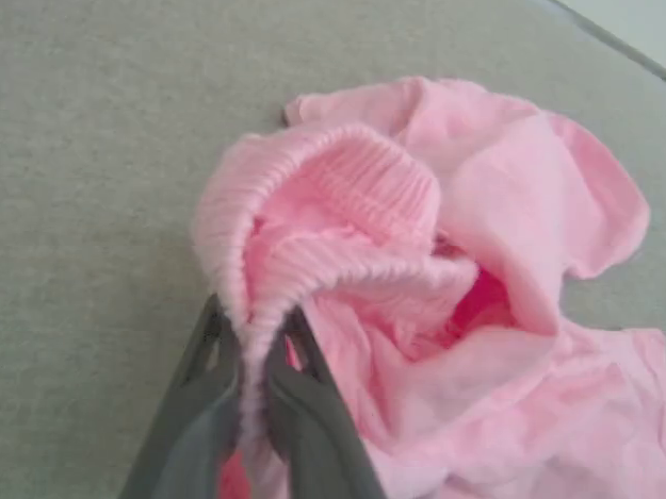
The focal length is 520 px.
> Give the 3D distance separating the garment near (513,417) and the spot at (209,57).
7.9 inches
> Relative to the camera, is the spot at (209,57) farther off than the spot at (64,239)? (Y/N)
Y
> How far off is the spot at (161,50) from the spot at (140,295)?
4.3 inches
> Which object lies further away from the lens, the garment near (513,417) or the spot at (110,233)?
the garment near (513,417)
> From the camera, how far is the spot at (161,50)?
8.3 inches
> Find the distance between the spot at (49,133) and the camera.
6.6 inches
